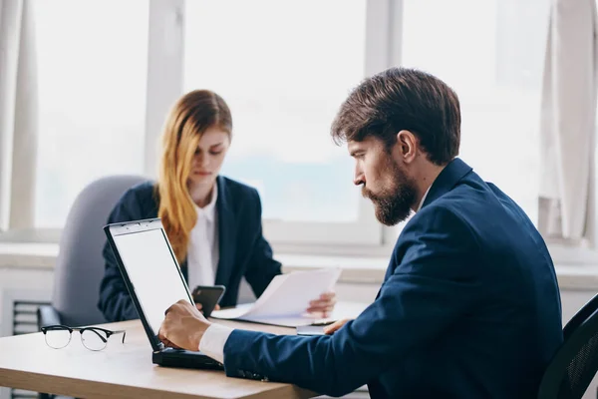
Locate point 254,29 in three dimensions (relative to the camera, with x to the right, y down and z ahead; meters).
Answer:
(-0.18, -0.71, 3.21)

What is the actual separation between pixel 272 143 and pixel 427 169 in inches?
70.8

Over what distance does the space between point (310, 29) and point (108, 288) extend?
1.53 meters

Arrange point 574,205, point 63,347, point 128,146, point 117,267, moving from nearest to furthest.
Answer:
point 63,347 < point 117,267 < point 574,205 < point 128,146

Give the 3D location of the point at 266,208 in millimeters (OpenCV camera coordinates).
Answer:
(-135, 39, 3217)

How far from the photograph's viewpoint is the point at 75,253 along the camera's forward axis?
2.35 metres

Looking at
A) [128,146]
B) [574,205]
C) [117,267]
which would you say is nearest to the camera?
[117,267]

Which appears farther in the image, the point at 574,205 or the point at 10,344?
the point at 574,205

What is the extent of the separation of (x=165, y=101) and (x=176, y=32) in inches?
11.7

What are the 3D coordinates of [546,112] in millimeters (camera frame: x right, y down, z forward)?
(926, -326, 2887)

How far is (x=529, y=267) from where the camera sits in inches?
49.4

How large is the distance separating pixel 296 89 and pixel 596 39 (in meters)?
1.16

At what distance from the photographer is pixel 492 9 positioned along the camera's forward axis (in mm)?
3047

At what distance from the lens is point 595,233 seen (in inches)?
112

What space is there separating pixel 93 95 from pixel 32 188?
0.48 metres

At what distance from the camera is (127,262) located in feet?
4.75

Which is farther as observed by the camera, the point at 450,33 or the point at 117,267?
the point at 450,33

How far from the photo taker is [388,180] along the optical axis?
143 cm

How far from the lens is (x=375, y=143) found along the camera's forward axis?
1436 millimetres

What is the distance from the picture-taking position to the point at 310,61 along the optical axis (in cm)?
316

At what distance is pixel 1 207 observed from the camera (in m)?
3.10

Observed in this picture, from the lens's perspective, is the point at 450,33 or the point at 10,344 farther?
the point at 450,33

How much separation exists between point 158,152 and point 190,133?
0.12 meters
